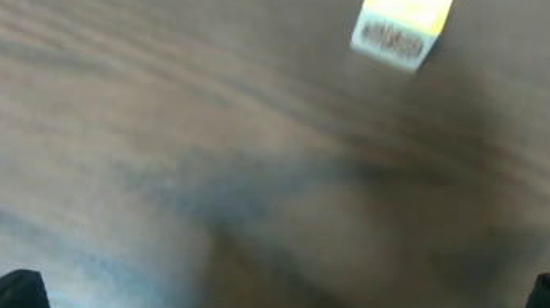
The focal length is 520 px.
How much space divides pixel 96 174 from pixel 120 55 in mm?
50

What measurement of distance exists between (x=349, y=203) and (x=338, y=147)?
0.022 m

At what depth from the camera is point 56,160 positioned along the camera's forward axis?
19.3 centimetres

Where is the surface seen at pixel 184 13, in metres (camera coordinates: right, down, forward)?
(-0.038, -0.059, 0.215)

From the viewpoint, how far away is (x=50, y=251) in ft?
0.603

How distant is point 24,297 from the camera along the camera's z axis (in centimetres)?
9.1

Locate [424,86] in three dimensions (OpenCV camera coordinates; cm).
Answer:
(6.1, -2.8, 21.0)

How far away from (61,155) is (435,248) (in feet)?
0.464

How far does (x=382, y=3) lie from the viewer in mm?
186

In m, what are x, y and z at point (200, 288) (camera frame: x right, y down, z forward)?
(-0.025, 0.046, 0.182)

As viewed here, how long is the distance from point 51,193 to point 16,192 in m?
0.013

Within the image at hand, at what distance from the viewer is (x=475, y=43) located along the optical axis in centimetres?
21.7

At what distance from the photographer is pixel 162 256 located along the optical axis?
0.185 meters

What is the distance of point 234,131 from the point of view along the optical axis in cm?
20.0

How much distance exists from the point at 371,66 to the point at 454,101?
0.119 feet

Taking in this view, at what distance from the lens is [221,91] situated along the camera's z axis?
205 millimetres

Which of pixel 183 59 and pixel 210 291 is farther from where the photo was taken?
pixel 183 59

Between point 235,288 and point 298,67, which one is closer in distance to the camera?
point 235,288

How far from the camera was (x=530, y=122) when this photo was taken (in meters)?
0.207

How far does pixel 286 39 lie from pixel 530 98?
10.3 cm

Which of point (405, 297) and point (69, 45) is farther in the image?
point (69, 45)
